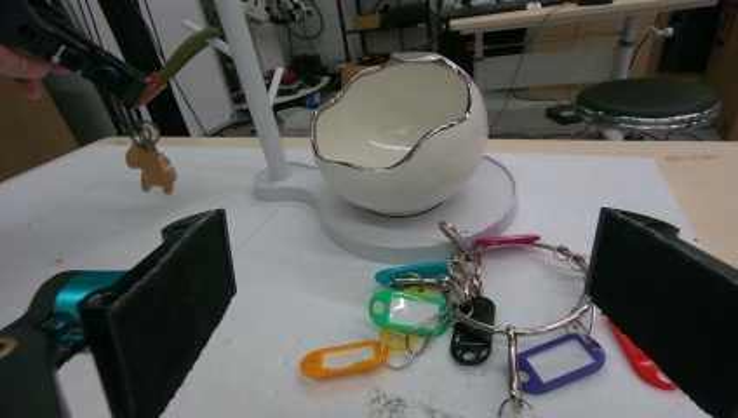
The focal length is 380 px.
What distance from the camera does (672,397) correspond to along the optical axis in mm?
167

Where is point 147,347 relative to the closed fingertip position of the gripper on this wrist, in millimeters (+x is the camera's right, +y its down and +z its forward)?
(-45, 16, -52)

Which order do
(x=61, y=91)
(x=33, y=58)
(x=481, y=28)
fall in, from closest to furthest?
(x=33, y=58) → (x=481, y=28) → (x=61, y=91)

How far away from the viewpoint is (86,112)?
6.341 ft

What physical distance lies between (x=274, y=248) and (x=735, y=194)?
385mm

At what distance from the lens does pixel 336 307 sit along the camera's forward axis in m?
0.24

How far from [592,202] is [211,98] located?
2666mm

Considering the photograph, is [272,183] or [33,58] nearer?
[33,58]

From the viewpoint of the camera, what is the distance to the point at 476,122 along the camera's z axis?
0.26m

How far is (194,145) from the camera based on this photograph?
0.60 metres

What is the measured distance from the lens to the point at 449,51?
192.8cm

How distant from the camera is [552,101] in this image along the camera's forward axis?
7.165 ft

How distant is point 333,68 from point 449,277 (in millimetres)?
3217

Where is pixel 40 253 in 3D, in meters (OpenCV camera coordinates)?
(-0.310, 0.043, 0.355)

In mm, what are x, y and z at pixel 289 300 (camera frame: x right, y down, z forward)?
(-53, 62, 255)

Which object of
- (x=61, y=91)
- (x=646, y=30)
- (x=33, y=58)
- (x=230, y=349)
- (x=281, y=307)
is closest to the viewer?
(x=230, y=349)

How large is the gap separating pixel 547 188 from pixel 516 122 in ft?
6.36

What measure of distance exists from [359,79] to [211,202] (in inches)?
7.89

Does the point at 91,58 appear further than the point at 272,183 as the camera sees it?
No

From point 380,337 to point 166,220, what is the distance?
0.871 ft

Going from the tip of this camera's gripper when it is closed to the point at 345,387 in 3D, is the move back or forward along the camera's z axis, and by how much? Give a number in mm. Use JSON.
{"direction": "forward", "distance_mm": 83}

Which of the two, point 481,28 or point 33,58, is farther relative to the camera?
point 481,28

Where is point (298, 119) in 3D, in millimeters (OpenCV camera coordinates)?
(-509, -645, 2740)

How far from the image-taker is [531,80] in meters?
2.14

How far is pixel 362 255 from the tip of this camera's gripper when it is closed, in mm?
171

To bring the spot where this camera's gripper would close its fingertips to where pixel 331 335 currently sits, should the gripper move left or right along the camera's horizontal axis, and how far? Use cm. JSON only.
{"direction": "left", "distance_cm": 3.1}

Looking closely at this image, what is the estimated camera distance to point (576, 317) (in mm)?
191
